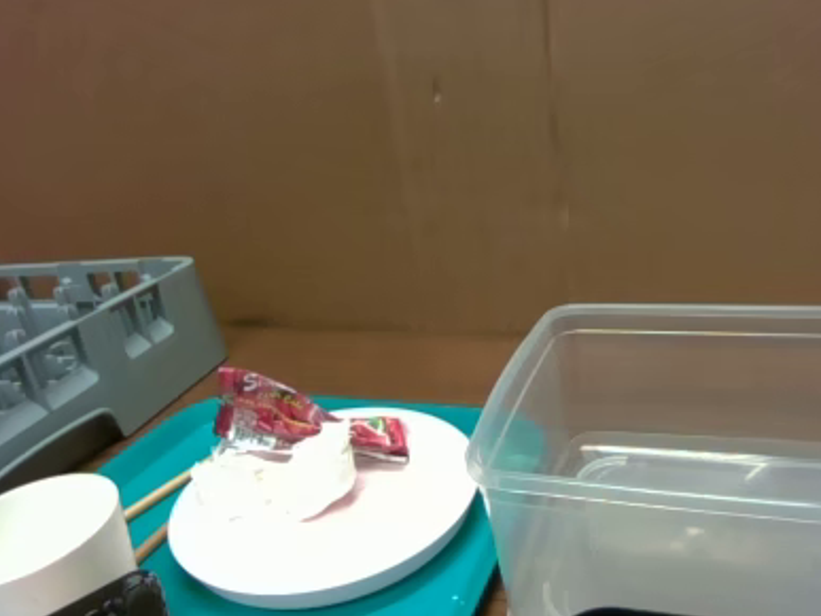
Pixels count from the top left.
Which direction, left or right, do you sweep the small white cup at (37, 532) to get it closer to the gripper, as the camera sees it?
right
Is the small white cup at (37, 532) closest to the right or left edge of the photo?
left
